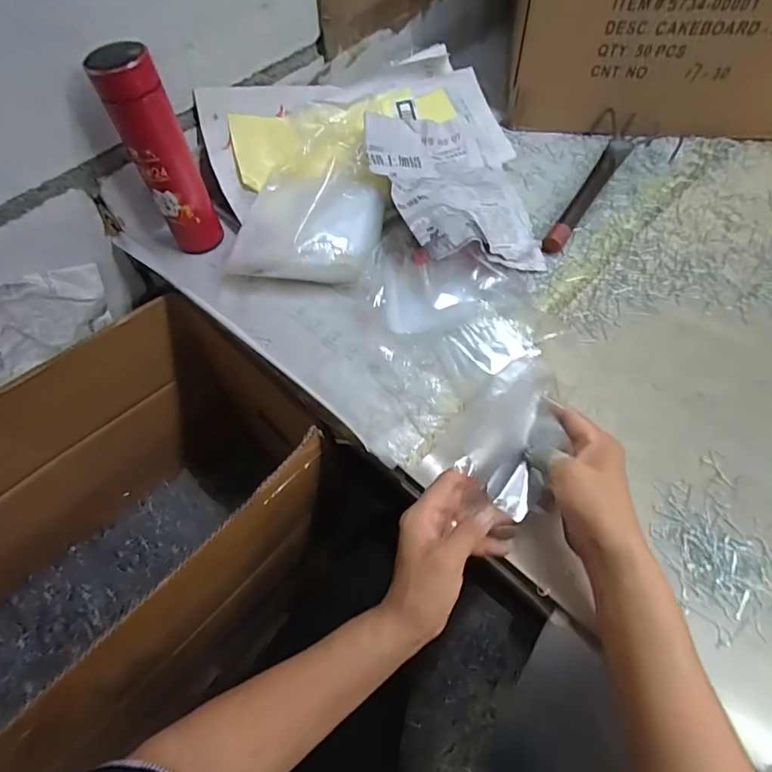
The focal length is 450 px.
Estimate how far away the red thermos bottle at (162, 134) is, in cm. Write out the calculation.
Edges: (109, 43), (212, 249)
True size ≈ 27.0 cm
Size in the image = sqrt((212 - 109)^2 + (249 - 43)^2) = 230 px
Distance from the camera = focal length * true size / size in the image = 450 * 27.0 / 230 = 52.8 cm
